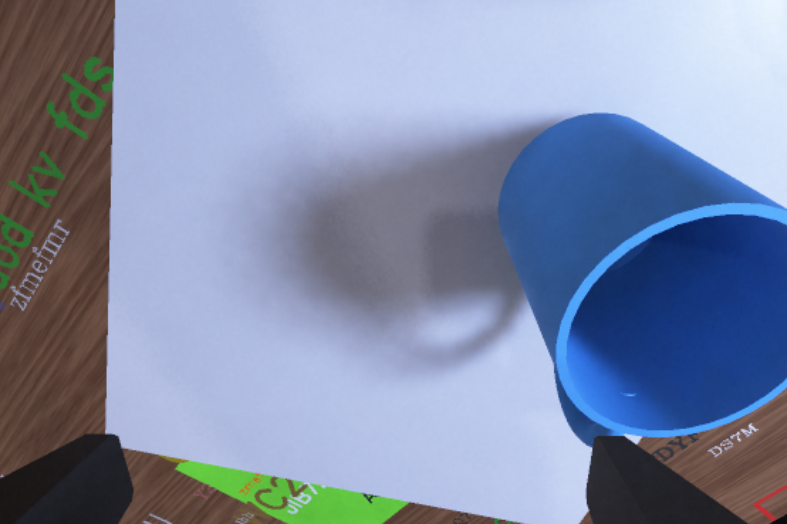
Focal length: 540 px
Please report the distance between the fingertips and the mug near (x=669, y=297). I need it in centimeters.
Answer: 19 cm
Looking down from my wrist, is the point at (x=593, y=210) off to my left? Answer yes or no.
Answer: no
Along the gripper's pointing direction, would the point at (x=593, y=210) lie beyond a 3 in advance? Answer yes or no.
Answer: yes
